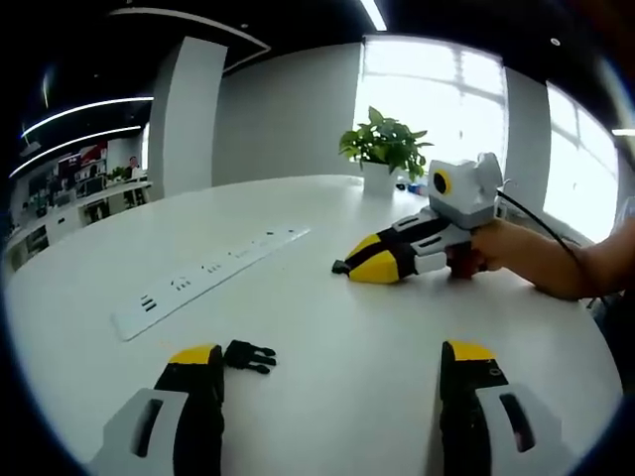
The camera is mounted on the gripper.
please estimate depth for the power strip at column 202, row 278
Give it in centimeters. about 19.5 centimetres
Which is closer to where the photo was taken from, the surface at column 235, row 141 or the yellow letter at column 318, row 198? not in this picture
